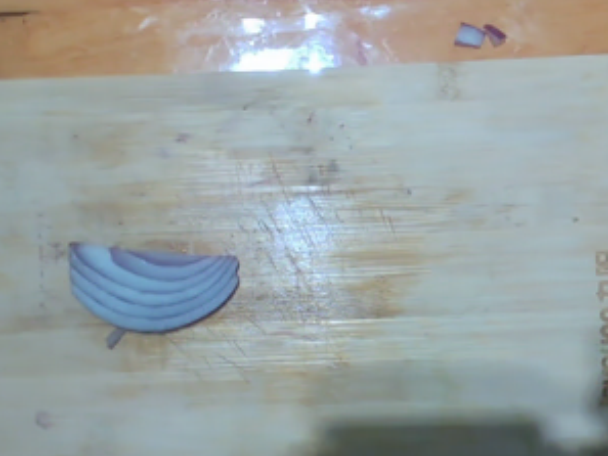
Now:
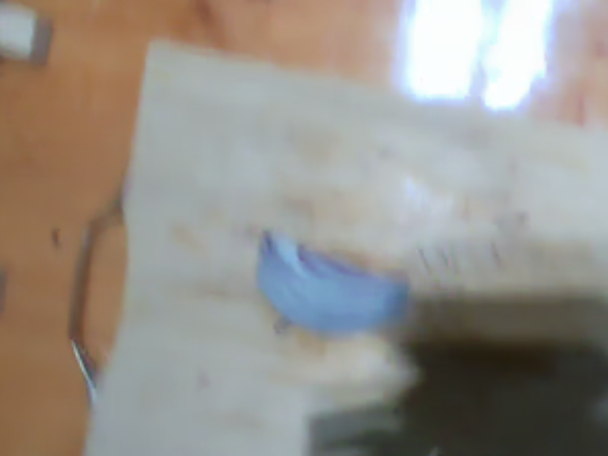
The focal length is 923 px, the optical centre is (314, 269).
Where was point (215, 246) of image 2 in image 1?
[24, 275]
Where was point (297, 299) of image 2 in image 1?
[124, 307]
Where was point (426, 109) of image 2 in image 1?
[210, 84]
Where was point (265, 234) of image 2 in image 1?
[72, 246]
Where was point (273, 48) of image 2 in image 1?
[41, 62]
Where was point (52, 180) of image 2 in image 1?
out of view
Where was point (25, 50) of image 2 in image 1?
out of view
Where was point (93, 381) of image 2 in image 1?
out of view
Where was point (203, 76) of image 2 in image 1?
out of view
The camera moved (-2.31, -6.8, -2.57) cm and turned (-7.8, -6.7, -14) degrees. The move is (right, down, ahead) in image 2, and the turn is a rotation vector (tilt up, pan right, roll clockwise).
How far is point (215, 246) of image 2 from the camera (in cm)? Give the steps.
Same point in image 1: (24, 275)
Lens distortion: small
Corrected for the turn = (24, 275) rotated by (7.8, 6.7, 14) degrees = (157, 95)
Disparity in y = 95 − 246 = -151 px
Pixels from centre = 95 − 269 = -174 px
Depth = (focal length × move down − pixels from centre × move ahead) / disparity = (923 × (-6.8) − (-174) × (-2.57)) / (-151) = (-6276.4 − 447.18) / (-151) = -6723.58 / (-151) = 44.5 cm
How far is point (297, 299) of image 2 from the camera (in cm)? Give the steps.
Same point in image 1: (124, 307)
Lens distortion: small
Corrected for the turn = (124, 307) rotated by (7.8, 6.7, 14) degrees = (244, 149)
Disparity in y = 149 − 299 = -150 px
Pixels from centre = 149 − 269 = -120 px
Depth = (focal length × move down − pixels from centre × move ahead) / disparity = (923 × (-6.8) − (-120) × (-2.57)) / (-150) = (-6276.4 − 308.4) / (-150) = -6584.8 / (-150) = 43.9 cm
